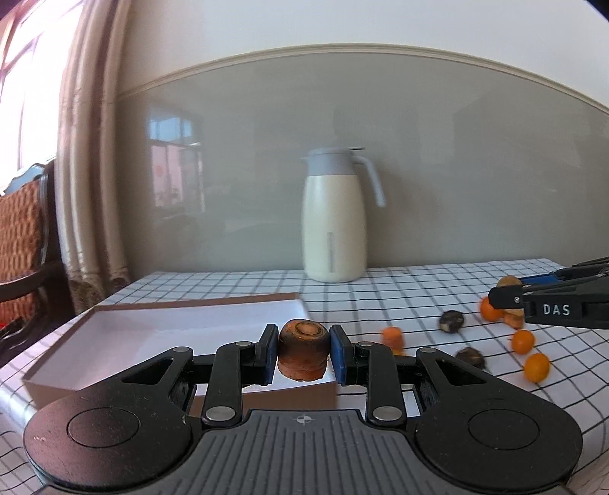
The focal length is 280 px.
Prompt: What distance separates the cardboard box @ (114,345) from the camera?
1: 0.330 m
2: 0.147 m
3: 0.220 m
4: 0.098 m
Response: 1

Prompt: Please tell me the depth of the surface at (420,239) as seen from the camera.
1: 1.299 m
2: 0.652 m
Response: 2

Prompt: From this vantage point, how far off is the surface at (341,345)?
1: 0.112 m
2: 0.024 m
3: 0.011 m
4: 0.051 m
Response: 1

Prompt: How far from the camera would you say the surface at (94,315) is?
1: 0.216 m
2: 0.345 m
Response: 2

